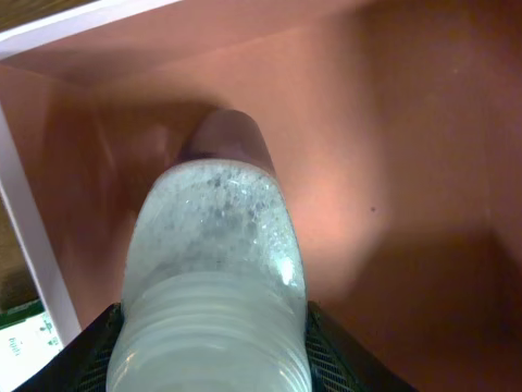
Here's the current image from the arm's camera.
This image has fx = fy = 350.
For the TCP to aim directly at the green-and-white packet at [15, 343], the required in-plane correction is 11 centimeters to the left and 8 centimeters down.
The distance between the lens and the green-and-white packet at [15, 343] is 19 centimeters.
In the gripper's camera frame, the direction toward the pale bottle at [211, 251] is up.
